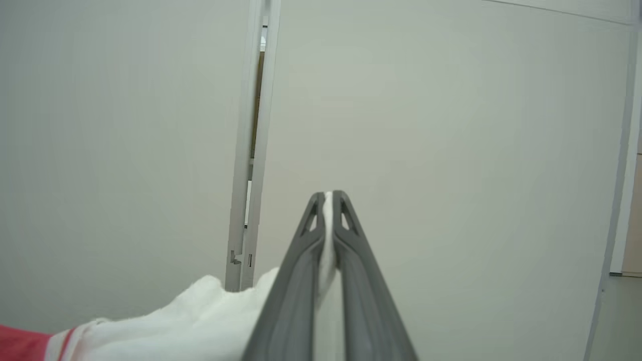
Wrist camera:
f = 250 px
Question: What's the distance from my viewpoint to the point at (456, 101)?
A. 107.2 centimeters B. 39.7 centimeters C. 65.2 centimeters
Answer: C. 65.2 centimeters

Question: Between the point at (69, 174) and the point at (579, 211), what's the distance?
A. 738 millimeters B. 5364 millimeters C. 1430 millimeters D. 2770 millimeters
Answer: C. 1430 millimeters

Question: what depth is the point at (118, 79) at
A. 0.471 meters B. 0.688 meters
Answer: B. 0.688 meters

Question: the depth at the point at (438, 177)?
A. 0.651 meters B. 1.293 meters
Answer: A. 0.651 meters

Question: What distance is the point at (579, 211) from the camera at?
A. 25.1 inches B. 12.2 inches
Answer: A. 25.1 inches

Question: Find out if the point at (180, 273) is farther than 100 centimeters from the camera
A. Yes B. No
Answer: B. No

